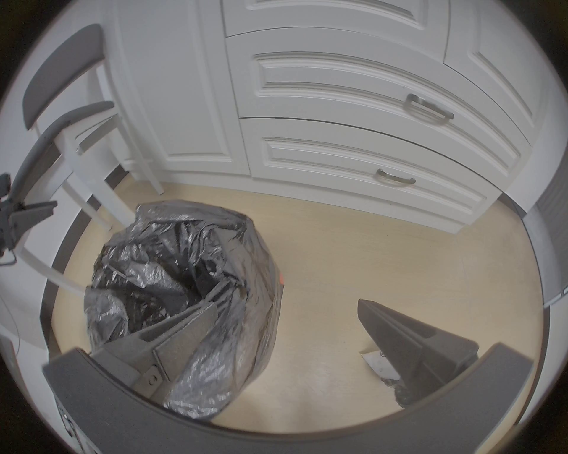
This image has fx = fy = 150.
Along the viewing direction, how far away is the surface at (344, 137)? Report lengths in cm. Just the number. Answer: 29.2
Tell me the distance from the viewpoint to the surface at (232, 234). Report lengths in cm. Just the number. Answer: 15.6
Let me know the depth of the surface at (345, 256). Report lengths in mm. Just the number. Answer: 391
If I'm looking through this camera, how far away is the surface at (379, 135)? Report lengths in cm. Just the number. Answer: 26.1
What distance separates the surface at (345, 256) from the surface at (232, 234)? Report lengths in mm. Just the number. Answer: 329
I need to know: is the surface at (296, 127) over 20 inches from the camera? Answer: no
